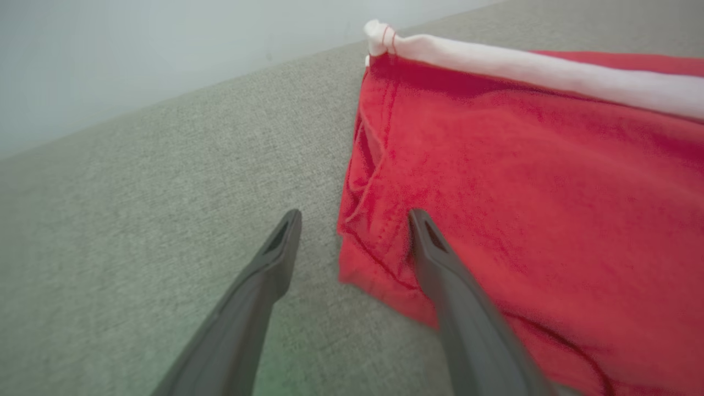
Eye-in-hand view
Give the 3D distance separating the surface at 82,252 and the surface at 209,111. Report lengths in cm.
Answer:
10.3 cm
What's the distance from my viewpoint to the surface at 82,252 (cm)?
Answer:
11.2 cm
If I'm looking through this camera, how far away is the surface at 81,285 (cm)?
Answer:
10.3 cm
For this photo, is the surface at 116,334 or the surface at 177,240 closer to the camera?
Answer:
the surface at 116,334
